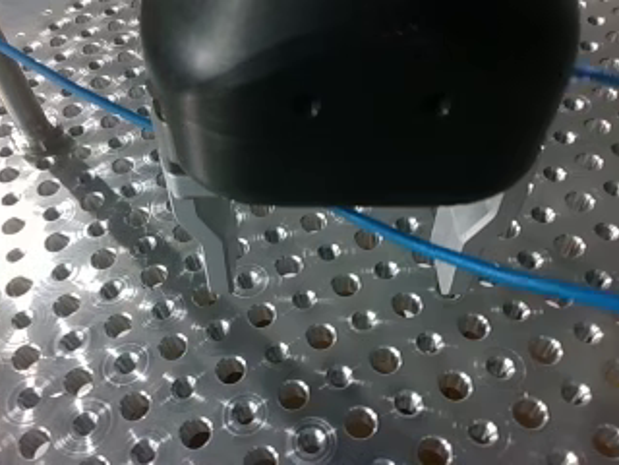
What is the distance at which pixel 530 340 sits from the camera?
0.17m

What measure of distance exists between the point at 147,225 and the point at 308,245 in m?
0.06

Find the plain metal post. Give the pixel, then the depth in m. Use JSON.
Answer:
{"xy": [12, 92], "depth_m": 0.216}

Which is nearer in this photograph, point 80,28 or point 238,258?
point 238,258

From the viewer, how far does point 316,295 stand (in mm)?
186

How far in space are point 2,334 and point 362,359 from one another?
0.11 metres

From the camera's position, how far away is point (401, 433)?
0.16 m

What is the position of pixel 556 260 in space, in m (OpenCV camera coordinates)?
(0.078, 0.009, 0.188)

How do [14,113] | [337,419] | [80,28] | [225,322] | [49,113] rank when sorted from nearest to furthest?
[337,419], [225,322], [14,113], [49,113], [80,28]

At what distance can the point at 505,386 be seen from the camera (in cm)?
16.3

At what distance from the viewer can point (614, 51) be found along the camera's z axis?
25.2cm

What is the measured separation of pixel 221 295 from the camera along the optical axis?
0.615ft

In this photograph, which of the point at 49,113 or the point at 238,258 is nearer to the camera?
the point at 238,258

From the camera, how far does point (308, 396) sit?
0.541 feet

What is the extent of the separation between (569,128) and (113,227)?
172 millimetres

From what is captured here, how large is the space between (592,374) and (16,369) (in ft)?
0.55

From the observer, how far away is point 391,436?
6.16 inches

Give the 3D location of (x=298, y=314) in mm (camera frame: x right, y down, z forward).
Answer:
(-3, 26, 182)
